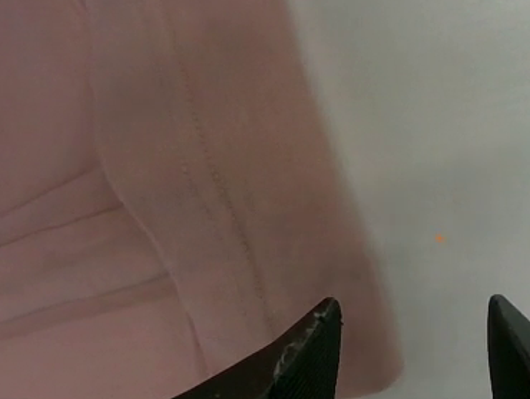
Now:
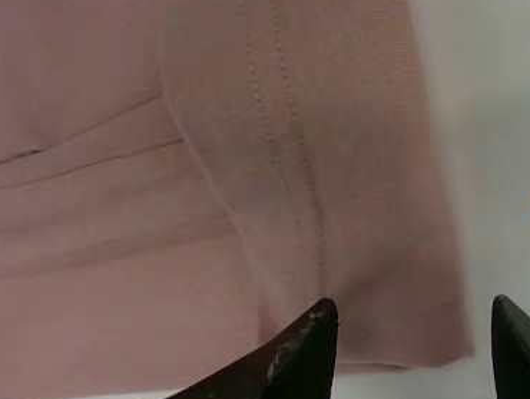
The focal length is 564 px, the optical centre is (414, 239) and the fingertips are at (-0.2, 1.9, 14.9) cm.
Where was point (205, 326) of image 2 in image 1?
[148, 377]
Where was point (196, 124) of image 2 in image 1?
[129, 187]
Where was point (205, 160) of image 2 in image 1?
[139, 219]
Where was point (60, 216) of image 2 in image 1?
[1, 283]
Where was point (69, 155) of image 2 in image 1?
[4, 229]
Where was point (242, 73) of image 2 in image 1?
[168, 147]
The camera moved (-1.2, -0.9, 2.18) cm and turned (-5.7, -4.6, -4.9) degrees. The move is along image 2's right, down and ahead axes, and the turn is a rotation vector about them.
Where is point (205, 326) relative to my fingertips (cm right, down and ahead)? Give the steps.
Match in image 1: (148, 377)
Lens distortion: small
With the camera's turn undone = (148, 377) rotated by (5.7, 4.6, 4.9) degrees = (198, 295)
Parallax in y = 295 - 326 = -31 px
Pixels from centre = 295 - 239 = 56 px
Depth = (focal length × move down - pixels from centre × move ahead) / parallax = (564 × (-0.9) - 56 × 2.18) / (-31) = (-507.6 - 122.08) / (-31) = -629.68 / (-31) = 20.3 cm
Right of the camera = (x - centre x) × depth / focal length = (205 - 414) × 20.3 / 564 = -7.5 cm
Down from the camera = (y - centre y) × depth / focal length = (326 - 239) × 20.3 / 564 = 3.1 cm
Offset = (right, down, depth) - fingertips = (-7.5, 3.1, 20.3) - (-0.2, 1.9, 14.9) = (-7.3, 1.2, 5.4) cm
If I closed now, would that point be between the fingertips? no
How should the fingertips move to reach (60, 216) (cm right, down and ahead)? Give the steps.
Match in image 1: (1, 283)
Lens distortion: small, but there's too little parallax to triangulate reliably
Estimated depth ≈ 19.4 cm
Right of the camera = (x - centre x) × depth / focal length = (60 - 414) × 19.4 / 564 = -12.2 cm
Down from the camera = (y - centre y) × depth / focal length = (216 - 239) × 19.4 / 564 = -0.8 cm
Offset = (right, down, depth) - fingertips = (-12.2, -0.8, 19.4) - (-0.2, 1.9, 14.9) = (-12.0, -2.7, 4.5) cm
If I closed now, would that point be between the fingertips? no
